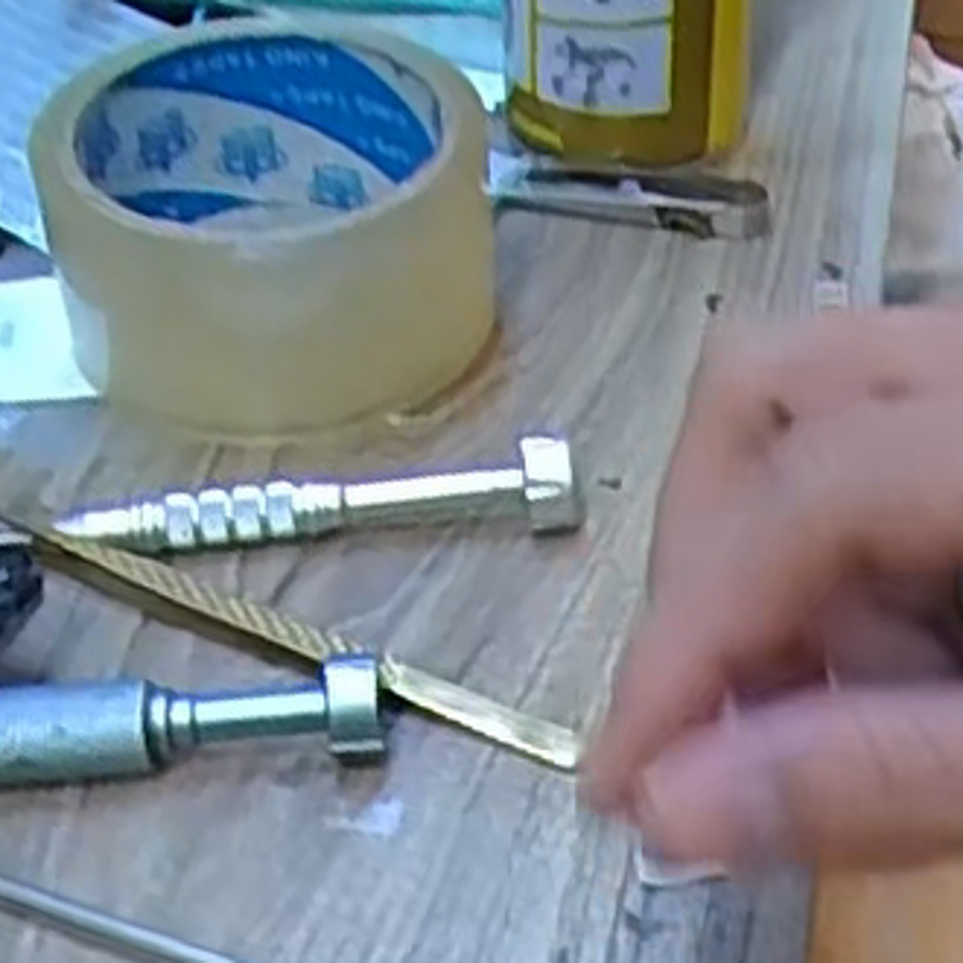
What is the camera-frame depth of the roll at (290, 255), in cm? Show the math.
Edge pixels: (43, 228), (495, 228)
True span across the view ≈ 10.2 cm
Apparent span = 495 − 43 = 452 px
Focal length ≈ 1820 px
Distance = focal length × true span ÷ apparent span = 1820 × 10.2 ÷ 452 = 41.1 cm
